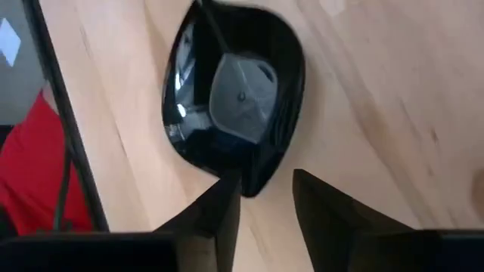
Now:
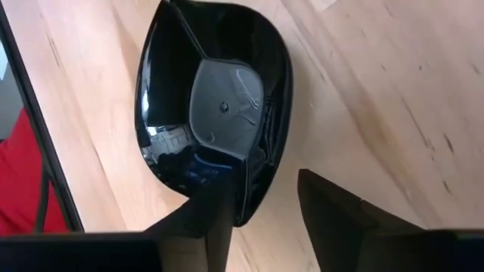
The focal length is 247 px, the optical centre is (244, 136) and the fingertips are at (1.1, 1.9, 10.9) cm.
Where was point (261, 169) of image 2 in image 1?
[270, 153]
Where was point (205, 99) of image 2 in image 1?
[224, 88]
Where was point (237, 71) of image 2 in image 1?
[255, 65]
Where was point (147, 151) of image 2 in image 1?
[174, 128]
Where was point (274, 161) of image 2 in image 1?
[282, 147]
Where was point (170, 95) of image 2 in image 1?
[196, 83]
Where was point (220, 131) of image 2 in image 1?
[236, 118]
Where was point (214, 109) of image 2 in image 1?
[232, 98]
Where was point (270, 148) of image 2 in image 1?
[279, 137]
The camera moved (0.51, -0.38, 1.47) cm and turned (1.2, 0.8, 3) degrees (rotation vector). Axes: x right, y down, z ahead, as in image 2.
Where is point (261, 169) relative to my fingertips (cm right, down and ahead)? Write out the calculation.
In image 1: (270, 153)
Lens distortion: small
With the camera's turn undone = (270, 153) rotated by (-1.2, -0.8, -3) degrees = (268, 157)
Parallax in y = 157 - 169 = -12 px
Pixels from centre = 157 - 136 = 21 px
Depth = (focal length * move down - pixels from centre * move ahead) / parallax = (247 * (-0.38) - 21 * 1.47) / (-12) = (-93.86 - 30.87) / (-12) = -124.73 / (-12) = 10.4 cm
Right of the camera = (x - centre x) * depth / focal length = (261 - 244) * 10.4 / 247 = 0.7 cm
Down from the camera = (y - centre y) * depth / focal length = (169 - 136) * 10.4 / 247 = 1.4 cm
From the fingertips = (right, down, depth) - fingertips = (0.7, 1.4, 10.4) - (1.1, 1.9, 10.9) = (-0.4, -0.5, -0.5) cm
Between the fingers? yes
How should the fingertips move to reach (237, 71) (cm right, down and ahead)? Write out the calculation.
In image 1: (255, 65)
Lens distortion: small
With the camera's turn undone = (255, 65) rotated by (-1.2, -0.8, -3) degrees = (248, 70)
Parallax in x = 248 - 237 = 11 px
Pixels from centre = 248 - 244 = 4 px
Depth = (focal length * move right - pixels from centre * move ahead) / parallax = (247 * 0.51 - 4 * 1.47) / 11 = (125.97 - 5.88) / 11 = 120.09 / 11 = 10.9 cm
Right of the camera = (x - centre x) * depth / focal length = (237 - 244) * 10.9 / 247 = -0.3 cm
Down from the camera = (y - centre y) * depth / focal length = (71 - 136) * 10.9 / 247 = -2.9 cm
From the fingertips = (right, down, depth) - fingertips = (-0.3, -2.9, 10.9) - (1.1, 1.9, 10.9) = (-1.4, -4.8, 0.0) cm
Between the fingers? no
